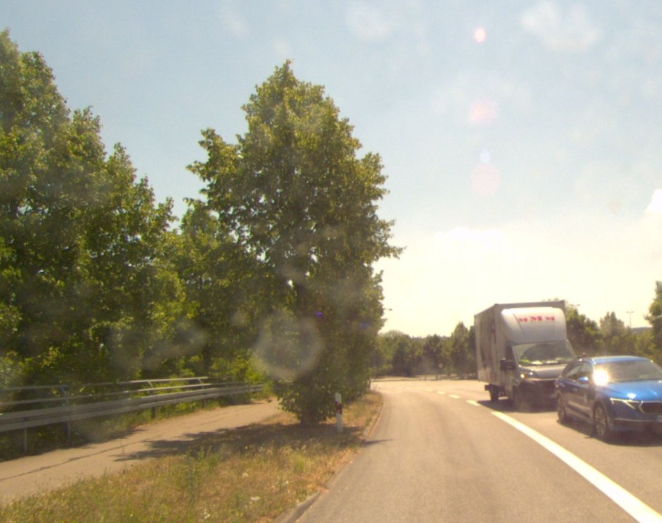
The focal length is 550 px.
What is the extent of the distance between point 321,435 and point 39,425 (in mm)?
5096

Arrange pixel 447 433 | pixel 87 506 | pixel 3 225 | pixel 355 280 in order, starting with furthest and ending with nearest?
pixel 3 225 → pixel 355 280 → pixel 447 433 → pixel 87 506

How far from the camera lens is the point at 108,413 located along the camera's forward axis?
47.0ft

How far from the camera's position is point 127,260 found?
14.5 meters

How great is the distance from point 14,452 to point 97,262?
4497mm

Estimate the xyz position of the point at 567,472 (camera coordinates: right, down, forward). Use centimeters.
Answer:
(321, 285, 670)

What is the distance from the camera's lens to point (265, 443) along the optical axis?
11.3 meters

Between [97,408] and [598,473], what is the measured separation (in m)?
11.4

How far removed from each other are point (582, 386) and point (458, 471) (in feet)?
10.8

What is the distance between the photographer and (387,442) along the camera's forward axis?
449 inches

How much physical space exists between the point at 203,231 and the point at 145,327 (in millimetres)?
11480

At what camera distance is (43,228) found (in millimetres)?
13779

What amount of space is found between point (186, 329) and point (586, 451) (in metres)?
16.4

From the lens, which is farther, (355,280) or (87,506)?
(355,280)

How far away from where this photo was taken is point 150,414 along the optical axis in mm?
17448

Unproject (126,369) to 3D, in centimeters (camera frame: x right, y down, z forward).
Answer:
(-442, 258, 1438)

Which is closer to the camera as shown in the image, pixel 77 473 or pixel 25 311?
pixel 77 473

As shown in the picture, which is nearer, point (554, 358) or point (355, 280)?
point (355, 280)

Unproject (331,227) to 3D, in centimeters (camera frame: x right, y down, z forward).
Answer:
(19, -72, 1325)

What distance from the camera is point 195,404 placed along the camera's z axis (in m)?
20.3

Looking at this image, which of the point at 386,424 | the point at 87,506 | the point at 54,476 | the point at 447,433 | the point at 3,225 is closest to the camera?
the point at 87,506

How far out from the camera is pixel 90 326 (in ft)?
43.7

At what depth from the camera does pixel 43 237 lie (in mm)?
13560
